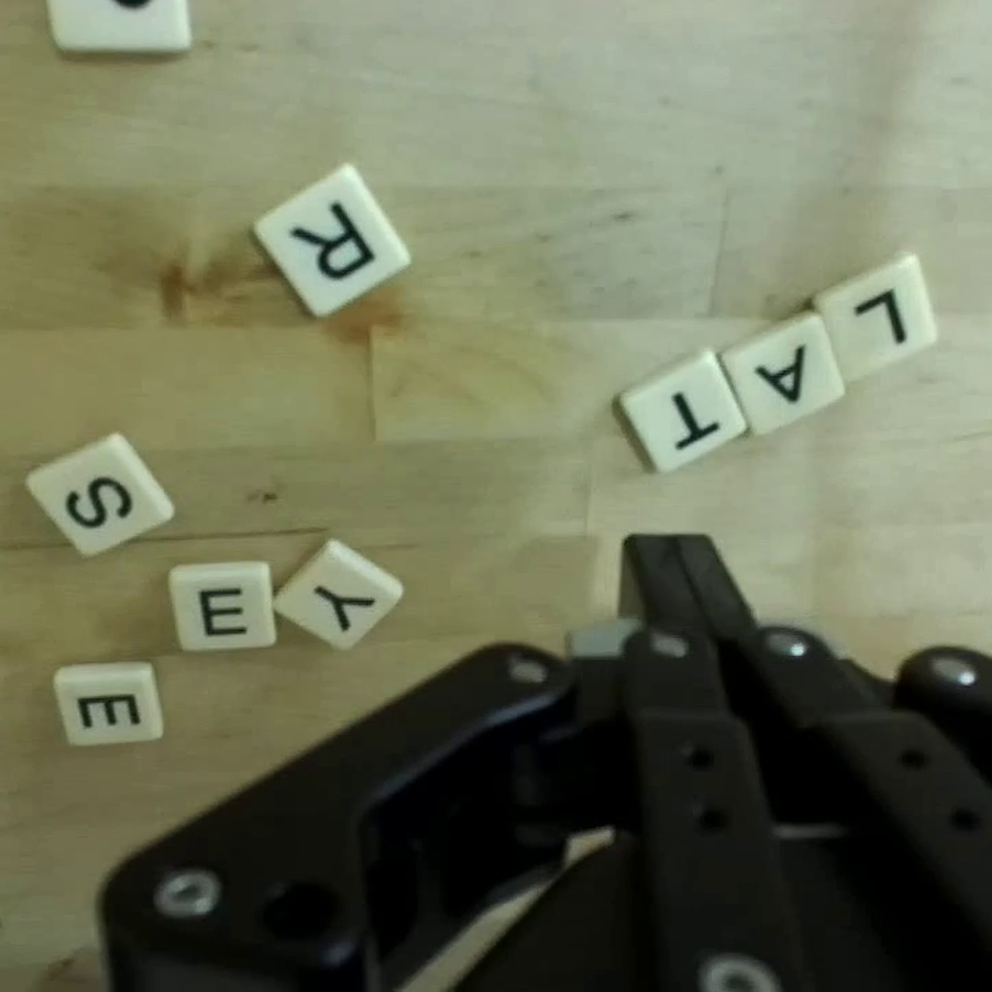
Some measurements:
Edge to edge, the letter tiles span two centimetres.
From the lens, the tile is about nineteen centimetres away.
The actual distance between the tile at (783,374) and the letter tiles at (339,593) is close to nine centimetres.
